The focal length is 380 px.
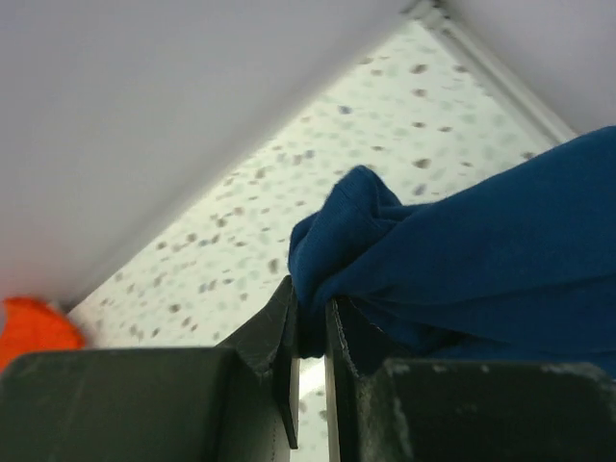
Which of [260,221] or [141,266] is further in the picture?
[141,266]

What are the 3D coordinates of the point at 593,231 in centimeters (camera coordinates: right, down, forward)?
(10.4, -0.2, 14.0)

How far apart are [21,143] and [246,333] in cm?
58.2

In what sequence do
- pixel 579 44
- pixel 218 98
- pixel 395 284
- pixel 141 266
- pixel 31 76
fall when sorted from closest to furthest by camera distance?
pixel 395 284, pixel 579 44, pixel 31 76, pixel 218 98, pixel 141 266

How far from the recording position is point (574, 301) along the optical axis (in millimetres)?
146

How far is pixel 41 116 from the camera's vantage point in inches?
19.10

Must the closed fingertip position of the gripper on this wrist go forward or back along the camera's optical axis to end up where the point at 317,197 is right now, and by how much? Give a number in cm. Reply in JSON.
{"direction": "forward", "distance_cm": 44.4}

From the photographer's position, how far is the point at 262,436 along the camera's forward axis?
0.172 feet

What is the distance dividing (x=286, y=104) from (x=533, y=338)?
1.916 feet

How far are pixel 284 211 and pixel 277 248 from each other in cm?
6.2

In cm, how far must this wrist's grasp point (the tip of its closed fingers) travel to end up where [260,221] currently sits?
49.4

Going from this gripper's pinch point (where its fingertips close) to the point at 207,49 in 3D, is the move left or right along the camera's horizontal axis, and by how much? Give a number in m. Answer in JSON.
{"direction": "left", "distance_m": 0.146}

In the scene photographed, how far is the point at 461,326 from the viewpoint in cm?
14.7

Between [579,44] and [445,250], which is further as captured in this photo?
[579,44]

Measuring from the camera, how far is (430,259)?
137 mm

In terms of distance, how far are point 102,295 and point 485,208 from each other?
0.823 meters

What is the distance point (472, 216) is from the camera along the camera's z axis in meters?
0.139

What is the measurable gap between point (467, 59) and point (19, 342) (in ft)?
3.128

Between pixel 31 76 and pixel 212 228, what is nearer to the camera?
pixel 31 76

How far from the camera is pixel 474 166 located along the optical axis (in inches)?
19.52

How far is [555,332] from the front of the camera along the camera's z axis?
0.148 metres

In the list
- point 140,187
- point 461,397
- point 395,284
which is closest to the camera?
point 461,397

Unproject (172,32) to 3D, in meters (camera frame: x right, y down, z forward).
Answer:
(-0.180, -0.258, 0.472)

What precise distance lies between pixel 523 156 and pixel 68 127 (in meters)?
0.602

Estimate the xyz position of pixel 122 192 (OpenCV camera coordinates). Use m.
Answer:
(-0.336, -0.078, 0.655)

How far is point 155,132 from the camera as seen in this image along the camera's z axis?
1.915 ft

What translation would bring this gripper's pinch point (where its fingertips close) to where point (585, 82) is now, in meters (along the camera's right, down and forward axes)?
(0.288, -0.182, 0.248)
